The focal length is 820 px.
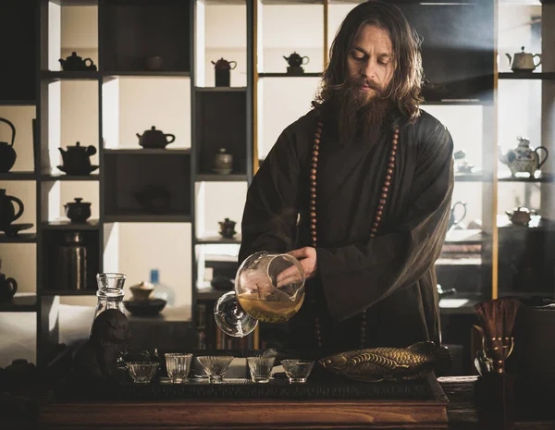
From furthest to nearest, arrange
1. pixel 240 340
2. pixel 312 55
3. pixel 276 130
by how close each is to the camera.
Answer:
pixel 312 55
pixel 276 130
pixel 240 340

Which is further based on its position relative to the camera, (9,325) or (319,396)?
(9,325)

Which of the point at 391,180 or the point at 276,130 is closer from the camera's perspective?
the point at 391,180

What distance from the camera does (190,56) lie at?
14.2 feet

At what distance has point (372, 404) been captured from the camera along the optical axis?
149cm

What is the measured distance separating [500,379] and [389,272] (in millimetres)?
410

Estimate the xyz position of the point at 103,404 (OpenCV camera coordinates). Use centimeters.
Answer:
(-32, 35, 150)

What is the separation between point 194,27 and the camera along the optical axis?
4230 mm

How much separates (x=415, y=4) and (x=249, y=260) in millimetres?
3120

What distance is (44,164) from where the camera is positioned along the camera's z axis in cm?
428

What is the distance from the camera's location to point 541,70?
14.5 ft

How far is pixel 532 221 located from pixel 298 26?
6.56 ft

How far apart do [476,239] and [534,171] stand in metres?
0.46

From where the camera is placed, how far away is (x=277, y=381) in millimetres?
1591

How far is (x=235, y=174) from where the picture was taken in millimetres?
4305

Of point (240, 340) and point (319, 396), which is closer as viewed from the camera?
point (319, 396)

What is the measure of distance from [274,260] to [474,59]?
310 centimetres

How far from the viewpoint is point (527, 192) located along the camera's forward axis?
4.50 m

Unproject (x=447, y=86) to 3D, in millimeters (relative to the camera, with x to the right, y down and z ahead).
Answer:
(907, -687, 4387)

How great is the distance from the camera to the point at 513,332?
1.77m

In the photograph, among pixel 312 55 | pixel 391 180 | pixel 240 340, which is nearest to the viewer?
pixel 391 180

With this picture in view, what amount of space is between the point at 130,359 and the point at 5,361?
302 centimetres

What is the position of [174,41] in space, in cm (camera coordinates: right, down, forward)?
(-57, -96, 452)
